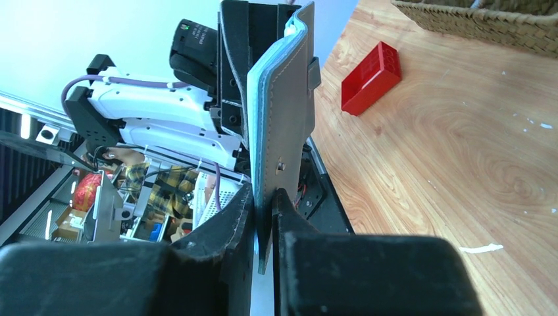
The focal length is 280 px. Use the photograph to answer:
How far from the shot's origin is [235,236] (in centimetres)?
8.4

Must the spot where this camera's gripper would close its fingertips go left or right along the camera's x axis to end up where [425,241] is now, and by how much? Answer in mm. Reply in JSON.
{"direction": "right", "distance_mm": 24}

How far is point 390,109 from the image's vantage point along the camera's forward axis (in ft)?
1.289

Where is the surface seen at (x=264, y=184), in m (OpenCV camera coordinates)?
(-0.005, 0.012, 0.118)

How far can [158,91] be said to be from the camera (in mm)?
382

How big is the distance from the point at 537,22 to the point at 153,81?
1.297ft

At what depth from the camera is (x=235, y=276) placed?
0.079 meters

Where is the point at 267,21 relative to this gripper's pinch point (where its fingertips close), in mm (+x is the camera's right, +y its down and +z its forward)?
(-1, -125, 75)

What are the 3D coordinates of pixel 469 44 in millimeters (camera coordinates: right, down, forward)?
(212, -122, 306)

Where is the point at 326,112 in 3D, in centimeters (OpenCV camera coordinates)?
(10.4, -9.1, 58.6)

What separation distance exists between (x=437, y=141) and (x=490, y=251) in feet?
0.401

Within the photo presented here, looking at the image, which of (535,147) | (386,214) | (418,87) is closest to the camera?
(535,147)

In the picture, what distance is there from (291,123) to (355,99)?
335mm

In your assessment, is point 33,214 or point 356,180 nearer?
point 356,180

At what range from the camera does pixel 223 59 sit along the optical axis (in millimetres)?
228

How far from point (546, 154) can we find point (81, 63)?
87.4 centimetres

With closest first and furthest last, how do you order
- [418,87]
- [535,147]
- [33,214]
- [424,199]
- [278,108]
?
[278,108]
[535,147]
[424,199]
[418,87]
[33,214]

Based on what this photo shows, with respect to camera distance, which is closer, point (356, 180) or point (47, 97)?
point (356, 180)

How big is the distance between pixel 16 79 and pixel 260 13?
0.810 meters

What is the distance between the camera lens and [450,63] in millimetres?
321

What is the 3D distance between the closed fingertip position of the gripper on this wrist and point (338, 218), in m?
0.295

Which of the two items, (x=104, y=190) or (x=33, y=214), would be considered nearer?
(x=104, y=190)

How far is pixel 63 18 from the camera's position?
0.643 metres

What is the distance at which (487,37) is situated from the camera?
26.2cm

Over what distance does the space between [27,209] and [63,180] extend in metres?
0.606

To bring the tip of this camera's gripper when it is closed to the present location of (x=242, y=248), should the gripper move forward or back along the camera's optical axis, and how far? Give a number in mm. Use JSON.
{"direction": "back", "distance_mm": 59}

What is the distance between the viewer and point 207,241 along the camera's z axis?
0.078 metres
